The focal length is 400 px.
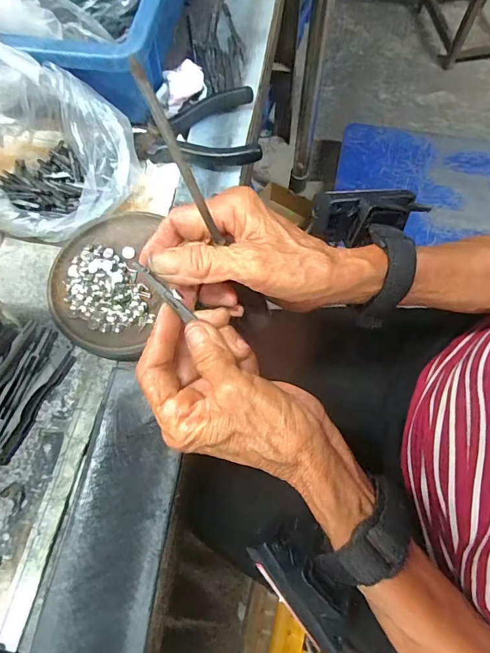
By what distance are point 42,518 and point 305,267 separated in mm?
221

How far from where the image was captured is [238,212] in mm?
228

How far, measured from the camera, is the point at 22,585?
0.237 metres

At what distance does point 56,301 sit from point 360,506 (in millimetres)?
241

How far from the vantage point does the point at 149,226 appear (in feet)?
1.048

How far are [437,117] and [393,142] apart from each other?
34.6 cm

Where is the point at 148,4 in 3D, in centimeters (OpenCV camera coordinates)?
(-7.3, -24.5, 31.6)

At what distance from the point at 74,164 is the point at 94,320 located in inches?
5.47

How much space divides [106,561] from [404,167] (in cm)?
105.6

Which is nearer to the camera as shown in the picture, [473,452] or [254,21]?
[473,452]

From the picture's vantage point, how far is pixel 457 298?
0.934ft

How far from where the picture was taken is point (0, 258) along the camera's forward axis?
0.327m

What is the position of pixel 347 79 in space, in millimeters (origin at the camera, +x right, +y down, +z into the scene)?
(333, -790, 1307)

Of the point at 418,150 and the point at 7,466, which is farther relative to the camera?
the point at 418,150

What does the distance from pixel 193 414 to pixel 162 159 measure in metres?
0.238

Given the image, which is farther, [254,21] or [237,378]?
[254,21]

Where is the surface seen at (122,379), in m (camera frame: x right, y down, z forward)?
(-0.082, 0.036, 0.274)

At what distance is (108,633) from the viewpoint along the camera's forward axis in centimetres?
21.4

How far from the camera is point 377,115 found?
127.0 cm

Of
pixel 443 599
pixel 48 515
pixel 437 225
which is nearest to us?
pixel 443 599

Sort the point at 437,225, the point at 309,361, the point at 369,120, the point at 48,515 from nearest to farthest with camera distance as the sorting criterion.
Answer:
the point at 48,515 → the point at 309,361 → the point at 437,225 → the point at 369,120

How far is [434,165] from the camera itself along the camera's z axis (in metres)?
1.012

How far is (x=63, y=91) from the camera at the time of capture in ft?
1.041
